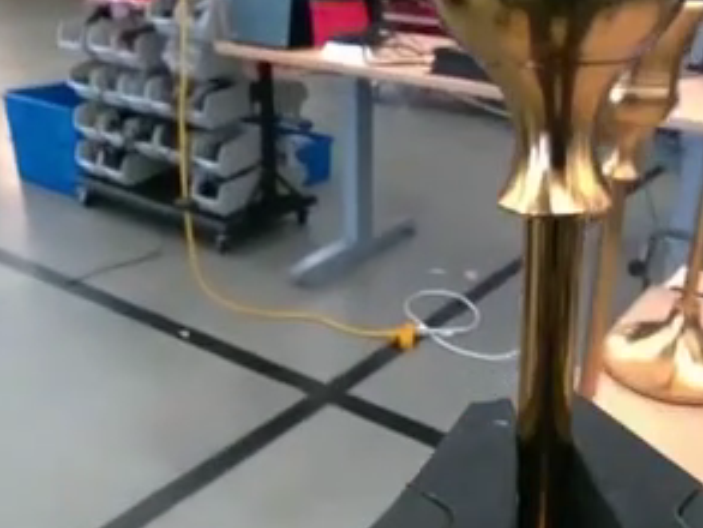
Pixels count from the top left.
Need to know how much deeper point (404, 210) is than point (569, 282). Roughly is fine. 333 centimetres
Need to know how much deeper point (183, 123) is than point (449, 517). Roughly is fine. 266 centimetres
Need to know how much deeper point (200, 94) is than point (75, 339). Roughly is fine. 37 centimetres
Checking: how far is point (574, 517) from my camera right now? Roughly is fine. 8 centimetres
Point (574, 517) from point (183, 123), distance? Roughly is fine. 276 centimetres
